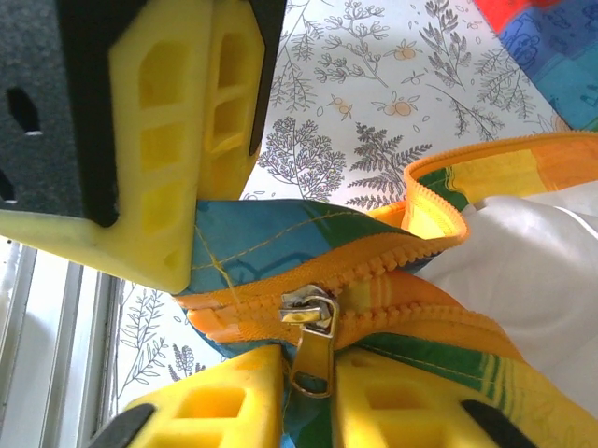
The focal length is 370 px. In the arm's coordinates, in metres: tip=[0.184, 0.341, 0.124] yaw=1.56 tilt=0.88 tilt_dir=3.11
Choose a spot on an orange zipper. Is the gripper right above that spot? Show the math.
Orange zipper: at (374, 255)
Going straight down, the gripper lands at: (306, 362)
Gap right in the picture ≈ 0.014 m
Gap up in the picture ≈ 0.019 m
Picture right, in the arm's axes = (cos(yaw), sin(yaw)) = (cos(1.56), sin(1.56)) = (0.011, 1.000)
Picture up, in the arm's axes = (-sin(yaw), cos(yaw)) = (-1.000, 0.011)
Move = gap right * picture right + gap up * picture up = 0.014 * (0.011, 1.000) + 0.019 * (-1.000, 0.011) = (-0.019, 0.014) m
Goal = tip + move = (0.184, 0.341) + (-0.019, 0.014) = (0.165, 0.355) m
Length of the move = sqrt((-0.019)^2 + 0.014^2) = 0.024 m
Lined up (within 0.02 m)? 0.024 >= 0.02, so no
